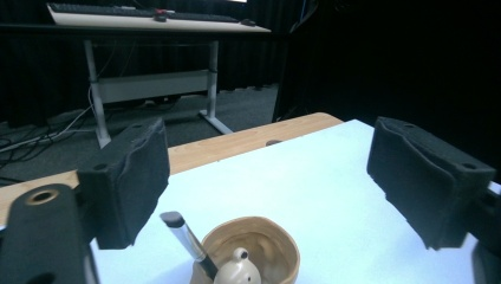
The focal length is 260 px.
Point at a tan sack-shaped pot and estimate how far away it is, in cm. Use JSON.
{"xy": [253, 233], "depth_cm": 22.3}
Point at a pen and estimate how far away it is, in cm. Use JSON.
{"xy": [173, 219], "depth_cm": 11.9}
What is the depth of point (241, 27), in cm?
139.1
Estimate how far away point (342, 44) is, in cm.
127.7
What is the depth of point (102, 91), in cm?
151.6
